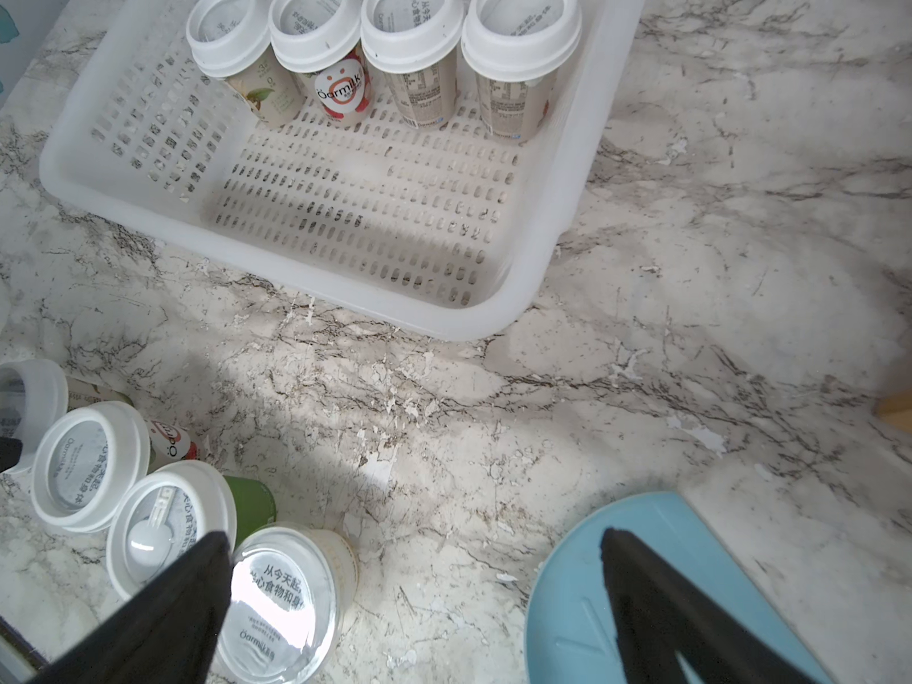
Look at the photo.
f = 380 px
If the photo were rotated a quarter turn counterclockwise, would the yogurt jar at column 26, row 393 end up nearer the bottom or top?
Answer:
bottom
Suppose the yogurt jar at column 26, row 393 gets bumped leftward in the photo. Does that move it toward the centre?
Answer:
no
